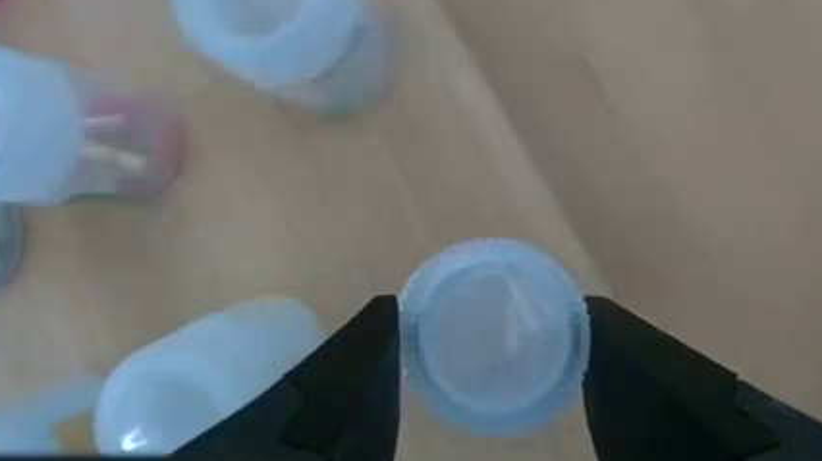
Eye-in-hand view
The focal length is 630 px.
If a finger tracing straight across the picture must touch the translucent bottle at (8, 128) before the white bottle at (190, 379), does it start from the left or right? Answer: Left.
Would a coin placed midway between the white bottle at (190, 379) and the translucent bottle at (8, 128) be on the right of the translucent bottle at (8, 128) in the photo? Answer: Yes.
